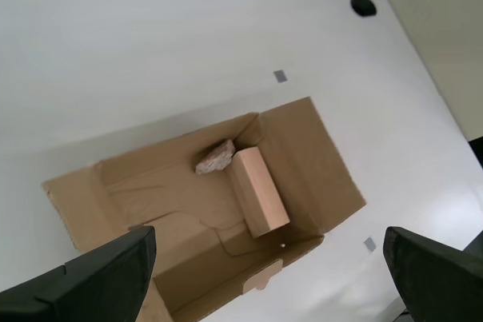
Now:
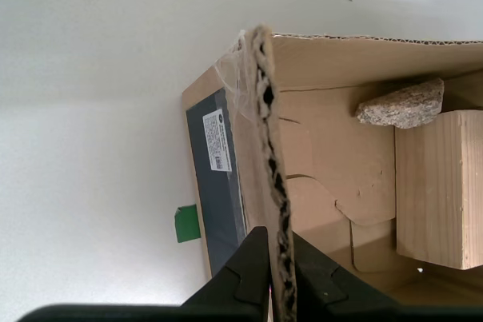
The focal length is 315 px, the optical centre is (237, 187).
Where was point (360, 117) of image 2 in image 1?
[197, 172]
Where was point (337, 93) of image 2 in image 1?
[182, 164]
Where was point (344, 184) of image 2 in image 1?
[202, 209]
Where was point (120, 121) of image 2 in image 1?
hidden
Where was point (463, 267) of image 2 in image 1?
[270, 228]
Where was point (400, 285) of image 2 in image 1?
[268, 258]
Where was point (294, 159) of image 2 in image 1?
[163, 206]
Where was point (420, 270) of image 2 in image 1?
[283, 245]
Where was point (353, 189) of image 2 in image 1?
[209, 210]
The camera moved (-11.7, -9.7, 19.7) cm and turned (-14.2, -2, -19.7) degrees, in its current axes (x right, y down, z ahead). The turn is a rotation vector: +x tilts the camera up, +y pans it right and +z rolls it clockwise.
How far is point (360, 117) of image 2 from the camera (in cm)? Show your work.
In image 1: (197, 172)
Lens distortion: small
Without the rotation = (197, 172) rotated by (14.2, 2, 19.7) degrees = (228, 81)
Disparity in x = 228 − 360 = -132 px
Pixels from centre = 228 − 237 = -9 px
Depth = (focal length × move right − pixels from centre × move ahead) / disparity = (315 × (-11.7) − (-9) × 19.7) / (-132) = (-3685.5 − (-177.3)) / (-132) = -3508.2 / (-132) = 26.6 cm
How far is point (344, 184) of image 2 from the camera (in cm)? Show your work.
In image 1: (202, 209)
Lens distortion: small
Without the rotation = (202, 209) rotated by (14.2, 2, 19.7) degrees = (220, 120)
Disparity in x = 220 − 344 = -124 px
Pixels from centre = 220 − 237 = -17 px
Depth = (focal length × move right − pixels from centre × move ahead) / disparity = (315 × (-11.7) − (-17) × 19.7) / (-124) = (-3685.5 − (-334.9)) / (-124) = -3350.6 / (-124) = 27.0 cm
